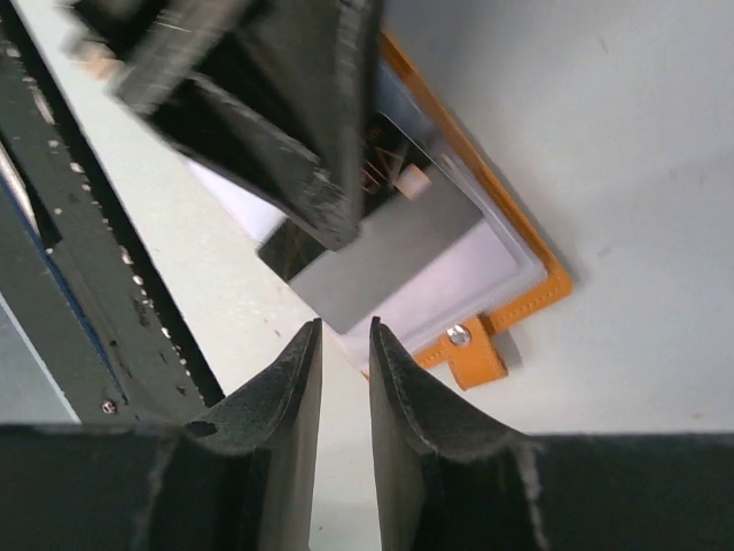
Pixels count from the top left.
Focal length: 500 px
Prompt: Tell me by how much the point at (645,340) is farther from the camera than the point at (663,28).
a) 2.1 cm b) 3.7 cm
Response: b) 3.7 cm

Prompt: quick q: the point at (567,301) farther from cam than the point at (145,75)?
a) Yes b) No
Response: a) Yes

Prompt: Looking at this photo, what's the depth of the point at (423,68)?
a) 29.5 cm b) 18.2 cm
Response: b) 18.2 cm

